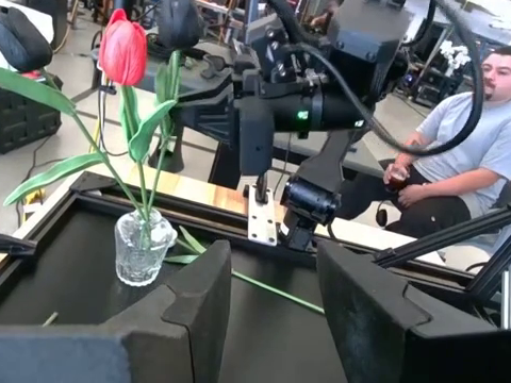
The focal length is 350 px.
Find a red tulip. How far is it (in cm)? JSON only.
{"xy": [125, 40], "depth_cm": 23.6}
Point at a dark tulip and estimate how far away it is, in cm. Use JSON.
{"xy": [25, 48], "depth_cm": 24.9}
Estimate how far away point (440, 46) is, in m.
4.199
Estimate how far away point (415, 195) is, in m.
1.580
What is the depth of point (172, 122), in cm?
33.6
